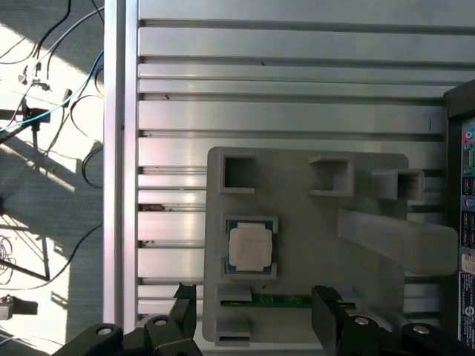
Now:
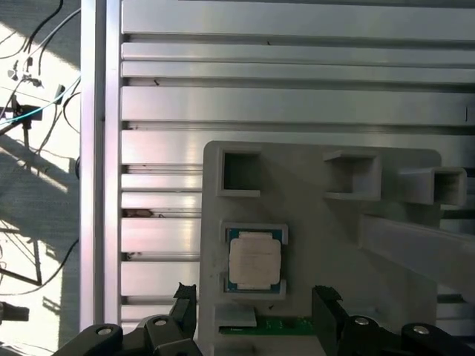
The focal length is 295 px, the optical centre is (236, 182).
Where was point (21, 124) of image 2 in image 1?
[30, 127]
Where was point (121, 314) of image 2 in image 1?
[138, 293]
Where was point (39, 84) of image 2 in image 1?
[48, 88]
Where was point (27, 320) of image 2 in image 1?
[35, 313]
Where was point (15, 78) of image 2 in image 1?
[25, 83]
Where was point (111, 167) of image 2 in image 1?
[129, 169]
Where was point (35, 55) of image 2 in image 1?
[43, 60]
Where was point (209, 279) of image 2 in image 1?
[212, 262]
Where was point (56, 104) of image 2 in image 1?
[64, 108]
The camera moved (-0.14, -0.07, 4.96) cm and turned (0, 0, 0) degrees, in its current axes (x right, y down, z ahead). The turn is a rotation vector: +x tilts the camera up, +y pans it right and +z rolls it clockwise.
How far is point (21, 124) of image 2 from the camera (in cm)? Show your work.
Match in image 1: (30, 127)
Lens distortion: small
Without the rotation = (30, 127) rotated by (0, 0, 0) degrees = (30, 127)
Disparity in x = 30 − 21 = 9 px, too small to triangulate
Depth ≈ 106.7 cm
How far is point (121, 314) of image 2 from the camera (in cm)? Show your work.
Match in image 1: (138, 293)
Lens distortion: small
Without the rotation = (138, 293) rotated by (0, 0, 0) degrees = (138, 293)
Disparity in y = 293 − 314 = -21 px
Pixels from centre = 293 − 182 = 111 px
Depth = (focal length × move down − pixels from centre × move ahead) ÷ disparity = (295 × (-0.07) − 111 × 4.96) ÷ (-21) = (-20.65 − 550.56) ÷ (-21) = -571.21 ÷ (-21) = 27.2 cm
